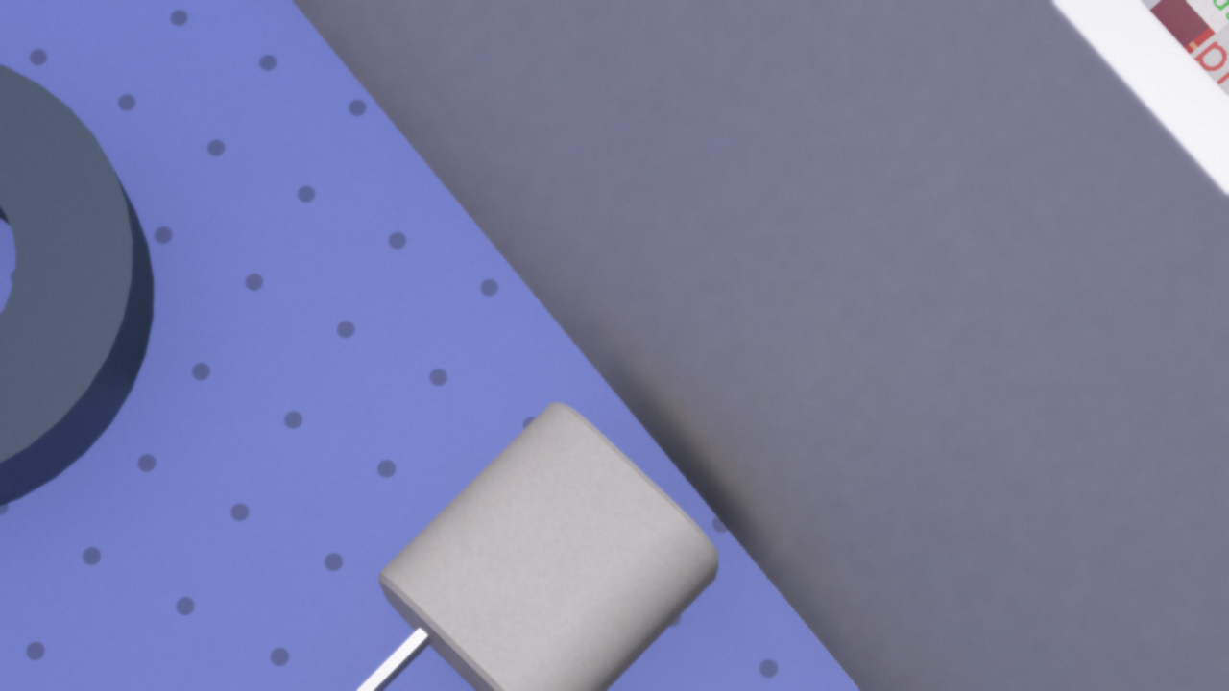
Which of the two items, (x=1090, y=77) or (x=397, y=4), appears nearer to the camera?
(x=1090, y=77)

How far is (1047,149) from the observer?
184mm

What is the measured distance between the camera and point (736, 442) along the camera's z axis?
337 millimetres

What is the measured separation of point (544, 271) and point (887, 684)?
73mm

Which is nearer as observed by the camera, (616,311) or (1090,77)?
(1090,77)

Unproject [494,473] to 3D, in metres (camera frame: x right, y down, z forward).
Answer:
(-0.016, 0.017, 0.360)

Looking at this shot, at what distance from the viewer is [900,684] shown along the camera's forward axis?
349 mm

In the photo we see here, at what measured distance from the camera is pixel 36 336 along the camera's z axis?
370 mm

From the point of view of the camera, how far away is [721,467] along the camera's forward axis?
35.6cm

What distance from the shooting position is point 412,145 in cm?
39.7

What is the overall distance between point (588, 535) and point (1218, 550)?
0.156 meters

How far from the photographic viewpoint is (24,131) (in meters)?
0.378

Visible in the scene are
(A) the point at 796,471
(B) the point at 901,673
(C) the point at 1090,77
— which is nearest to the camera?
(C) the point at 1090,77

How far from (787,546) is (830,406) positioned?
72mm

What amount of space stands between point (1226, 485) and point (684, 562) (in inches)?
6.47

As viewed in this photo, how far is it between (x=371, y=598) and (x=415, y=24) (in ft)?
0.285

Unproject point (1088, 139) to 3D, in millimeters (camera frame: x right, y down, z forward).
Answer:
(31, -14, 177)

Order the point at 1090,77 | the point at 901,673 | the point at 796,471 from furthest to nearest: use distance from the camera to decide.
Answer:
the point at 901,673
the point at 796,471
the point at 1090,77

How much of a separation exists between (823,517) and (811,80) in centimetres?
11.3

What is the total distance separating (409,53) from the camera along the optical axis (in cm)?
35.3

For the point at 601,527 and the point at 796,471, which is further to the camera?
the point at 601,527

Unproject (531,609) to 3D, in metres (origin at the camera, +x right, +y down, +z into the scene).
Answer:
(-0.011, 0.035, 0.352)

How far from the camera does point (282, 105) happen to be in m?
0.399
